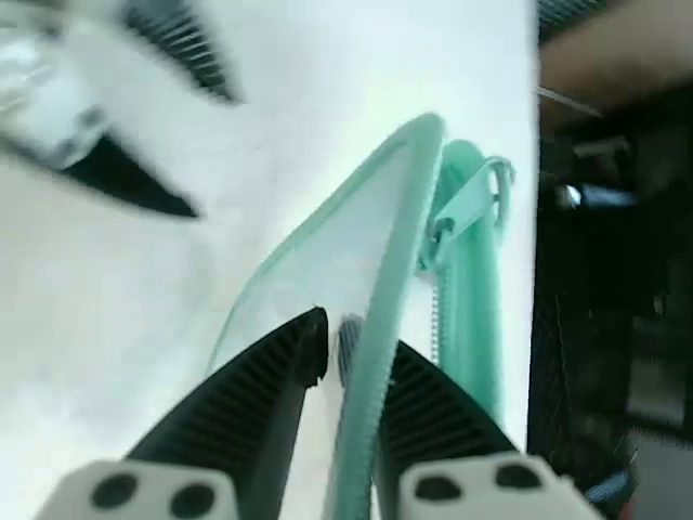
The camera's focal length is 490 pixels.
For this photo, is point 494,117 or point 34,483 closer to the camera?
A: point 494,117
B: point 34,483
B: point 34,483
For this photo, is point 374,115 or point 165,74 closer to the camera?
A: point 165,74
B: point 374,115
A: point 165,74
For this photo, is point 117,286 or point 485,493 closer to the camera?
A: point 117,286
B: point 485,493
B: point 485,493
Depth estimate for point 167,75, please.
A: 2.4 inches
B: 5.2 inches
C: 1.1 inches
D: 11.2 inches
D: 11.2 inches
